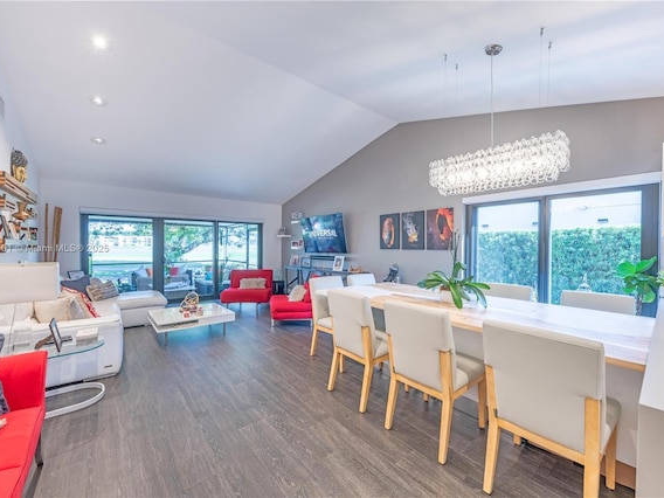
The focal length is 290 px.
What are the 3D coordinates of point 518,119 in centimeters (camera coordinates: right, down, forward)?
(231, -160, 365)

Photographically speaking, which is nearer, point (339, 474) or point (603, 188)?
point (339, 474)

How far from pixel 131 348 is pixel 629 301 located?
202 inches

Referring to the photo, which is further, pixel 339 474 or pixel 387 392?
pixel 387 392

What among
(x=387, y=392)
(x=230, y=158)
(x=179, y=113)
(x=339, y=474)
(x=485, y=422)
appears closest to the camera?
(x=339, y=474)

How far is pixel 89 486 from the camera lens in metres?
1.64

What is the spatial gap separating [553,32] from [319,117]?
9.91 feet

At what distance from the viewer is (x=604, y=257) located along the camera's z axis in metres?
3.21

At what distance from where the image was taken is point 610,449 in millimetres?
1605

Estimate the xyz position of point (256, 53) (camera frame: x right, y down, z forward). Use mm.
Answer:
(-775, -2017, 3040)

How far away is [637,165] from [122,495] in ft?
15.7

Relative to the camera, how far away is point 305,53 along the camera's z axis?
2921 mm

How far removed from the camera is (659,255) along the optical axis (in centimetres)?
272

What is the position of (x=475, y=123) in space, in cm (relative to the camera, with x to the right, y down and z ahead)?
(197, -173, 404)

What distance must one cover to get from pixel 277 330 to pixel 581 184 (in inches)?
169

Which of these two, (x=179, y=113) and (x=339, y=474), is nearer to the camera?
(x=339, y=474)

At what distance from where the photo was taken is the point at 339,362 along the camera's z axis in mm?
3078

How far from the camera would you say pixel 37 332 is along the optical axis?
255cm

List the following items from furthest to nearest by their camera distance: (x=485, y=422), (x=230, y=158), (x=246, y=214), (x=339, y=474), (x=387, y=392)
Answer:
(x=246, y=214) → (x=230, y=158) → (x=387, y=392) → (x=485, y=422) → (x=339, y=474)

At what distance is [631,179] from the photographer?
9.45 ft

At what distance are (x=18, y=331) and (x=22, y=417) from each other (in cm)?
138

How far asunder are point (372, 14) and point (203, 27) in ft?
5.07

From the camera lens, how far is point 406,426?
2191 millimetres
